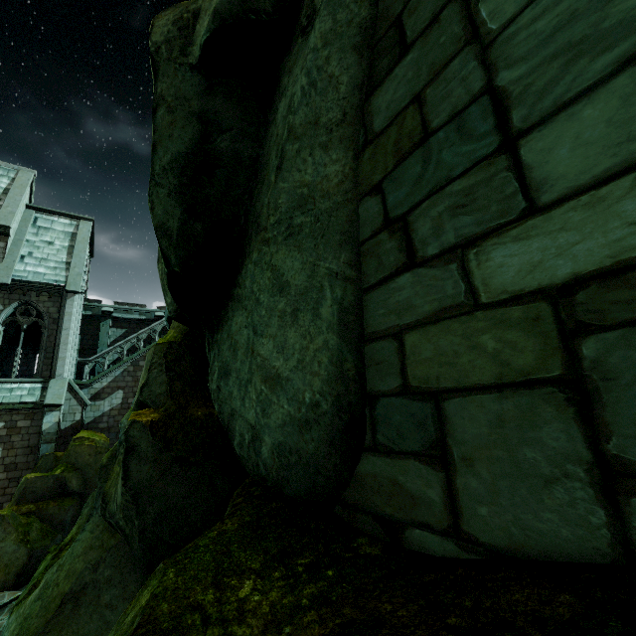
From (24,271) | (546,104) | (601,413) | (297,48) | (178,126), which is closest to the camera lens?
(601,413)

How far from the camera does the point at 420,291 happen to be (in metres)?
2.25

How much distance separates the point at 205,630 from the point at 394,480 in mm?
1387

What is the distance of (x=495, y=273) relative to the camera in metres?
1.83

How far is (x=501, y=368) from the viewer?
1.75 meters

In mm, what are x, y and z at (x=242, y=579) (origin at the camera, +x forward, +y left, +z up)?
(2082, 491, -1714)

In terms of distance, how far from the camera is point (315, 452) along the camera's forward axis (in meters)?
2.85

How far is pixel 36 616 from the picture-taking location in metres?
5.68

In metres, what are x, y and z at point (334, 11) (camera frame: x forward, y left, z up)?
(3.25, -0.17, 3.13)

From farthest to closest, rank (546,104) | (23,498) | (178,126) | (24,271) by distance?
(24,271), (23,498), (178,126), (546,104)

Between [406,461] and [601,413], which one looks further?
[406,461]

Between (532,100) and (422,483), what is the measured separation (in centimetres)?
236

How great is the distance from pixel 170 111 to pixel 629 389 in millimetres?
5693

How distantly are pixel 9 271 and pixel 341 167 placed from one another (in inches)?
880

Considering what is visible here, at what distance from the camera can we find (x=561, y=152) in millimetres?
1604

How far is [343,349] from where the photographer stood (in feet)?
9.07

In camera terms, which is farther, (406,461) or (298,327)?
(298,327)

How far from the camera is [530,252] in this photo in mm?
1683

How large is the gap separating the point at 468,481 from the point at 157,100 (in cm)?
594

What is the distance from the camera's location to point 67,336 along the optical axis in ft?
59.2

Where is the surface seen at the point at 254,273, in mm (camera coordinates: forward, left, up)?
(3898, 774, 542)

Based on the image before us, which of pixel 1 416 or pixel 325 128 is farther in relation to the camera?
pixel 1 416

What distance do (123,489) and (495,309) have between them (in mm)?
6047
